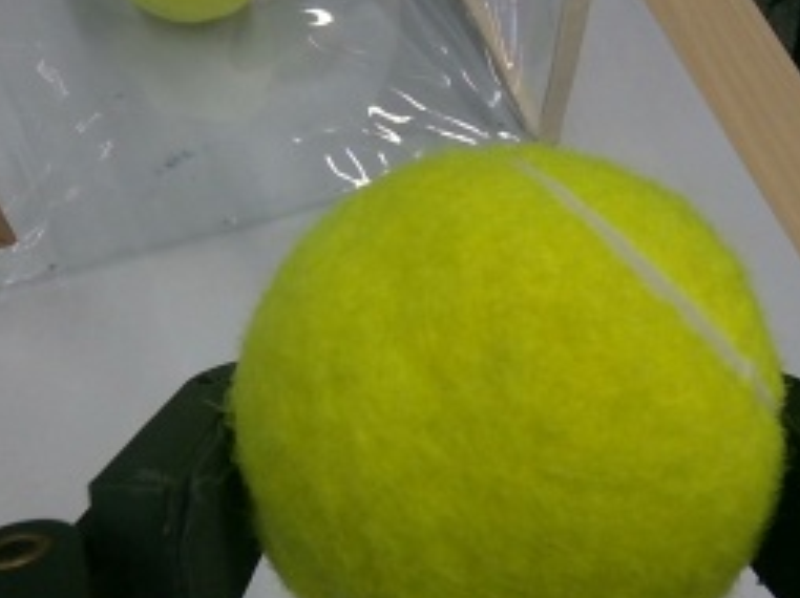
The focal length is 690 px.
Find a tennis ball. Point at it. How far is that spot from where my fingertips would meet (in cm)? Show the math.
Where the fingertips would meet: at (487, 404), depth ≈ 11.2 cm
Tennis ball: at (505, 388), depth ≈ 6.2 cm
Ahead = object depth − fingertip depth = 6.2 − 11.2 = -5.0 cm
Right of the fingertips ≈ -0.2 cm
Down from the fingertips ≈ -0.4 cm
Total distance = √(ahead² + right² + down²) = √((-5.0)² + (-0.2)² + (-0.4)²) = 5.0 cm
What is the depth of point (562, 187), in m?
0.070
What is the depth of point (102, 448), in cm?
23.1
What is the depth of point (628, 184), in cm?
7.4
